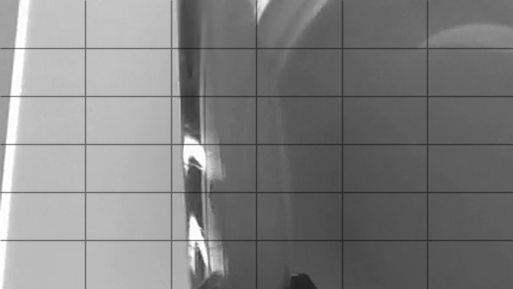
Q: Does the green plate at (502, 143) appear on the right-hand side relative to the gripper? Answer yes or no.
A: yes
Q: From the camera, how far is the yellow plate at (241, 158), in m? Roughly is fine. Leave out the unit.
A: 0.13
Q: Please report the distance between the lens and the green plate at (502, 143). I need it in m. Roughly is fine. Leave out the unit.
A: 0.16
